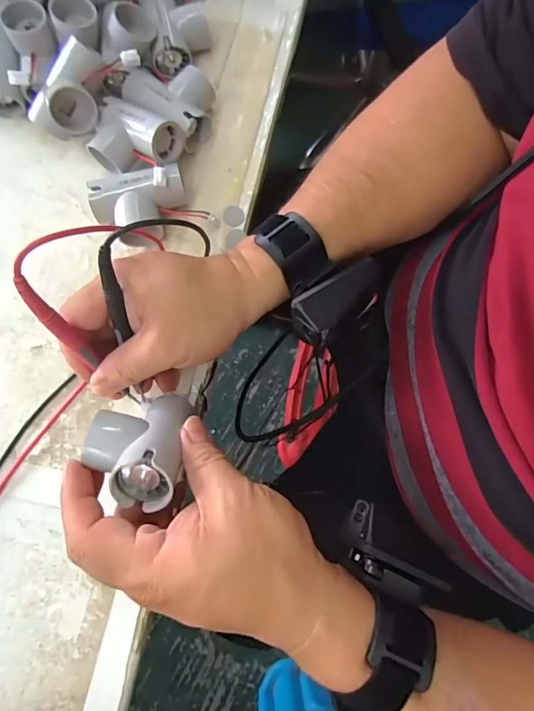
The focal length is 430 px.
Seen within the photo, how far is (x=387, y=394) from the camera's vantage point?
1.111 ft

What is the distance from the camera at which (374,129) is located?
0.278m

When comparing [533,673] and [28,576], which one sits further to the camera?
[28,576]

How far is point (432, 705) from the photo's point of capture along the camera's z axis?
22.7 centimetres

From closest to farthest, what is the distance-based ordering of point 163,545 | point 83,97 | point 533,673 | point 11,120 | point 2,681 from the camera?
1. point 163,545
2. point 533,673
3. point 2,681
4. point 83,97
5. point 11,120

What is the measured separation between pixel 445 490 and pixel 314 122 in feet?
3.441

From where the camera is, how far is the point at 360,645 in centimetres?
22.4

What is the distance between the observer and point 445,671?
0.240 meters

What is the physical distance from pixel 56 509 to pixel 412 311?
0.288 m

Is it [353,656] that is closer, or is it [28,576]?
[353,656]

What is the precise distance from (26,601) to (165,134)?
0.352m

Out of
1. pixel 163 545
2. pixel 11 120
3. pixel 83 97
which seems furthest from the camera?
pixel 11 120

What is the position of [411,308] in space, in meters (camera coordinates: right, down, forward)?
(0.106, -0.037, 0.310)

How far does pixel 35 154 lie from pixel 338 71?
3.380ft

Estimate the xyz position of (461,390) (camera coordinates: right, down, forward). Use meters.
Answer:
(0.120, 0.020, 0.264)

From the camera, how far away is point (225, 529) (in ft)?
0.716

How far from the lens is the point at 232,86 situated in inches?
14.65

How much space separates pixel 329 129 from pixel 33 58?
0.899 meters

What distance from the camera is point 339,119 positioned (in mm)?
1087

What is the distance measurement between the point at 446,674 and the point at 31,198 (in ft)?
1.439

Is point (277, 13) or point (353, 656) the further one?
point (277, 13)

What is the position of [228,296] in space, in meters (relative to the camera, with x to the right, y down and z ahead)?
(-0.024, -0.038, 0.261)

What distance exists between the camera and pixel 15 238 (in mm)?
350
